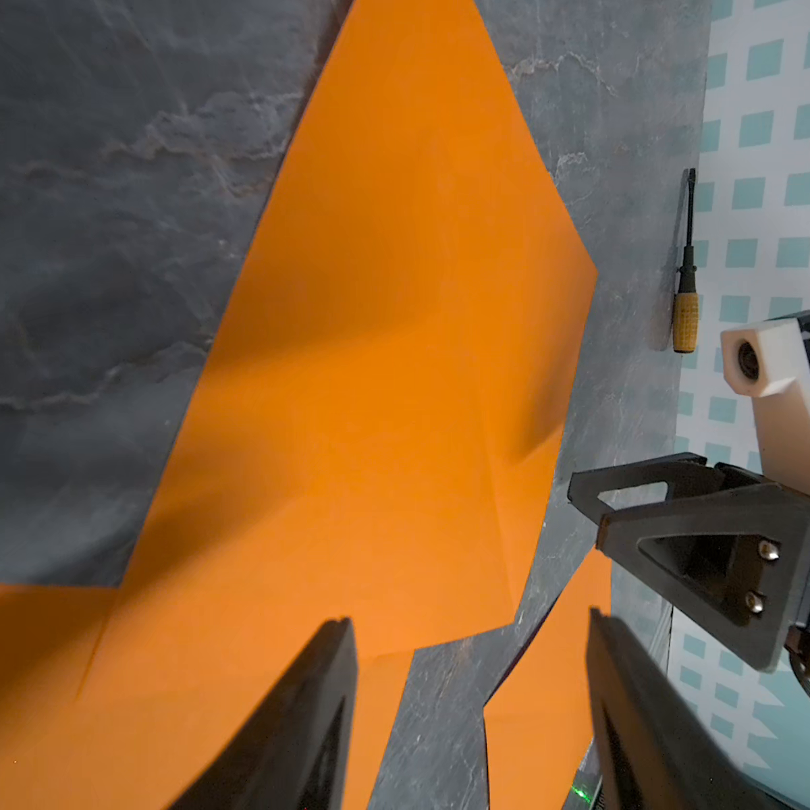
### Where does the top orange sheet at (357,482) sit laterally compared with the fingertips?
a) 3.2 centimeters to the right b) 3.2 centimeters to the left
b)

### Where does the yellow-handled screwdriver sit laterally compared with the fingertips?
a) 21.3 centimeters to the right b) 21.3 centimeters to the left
a)

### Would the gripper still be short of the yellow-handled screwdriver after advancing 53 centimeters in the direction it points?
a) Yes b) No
b)

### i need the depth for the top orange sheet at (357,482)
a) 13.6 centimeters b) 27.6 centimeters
a)

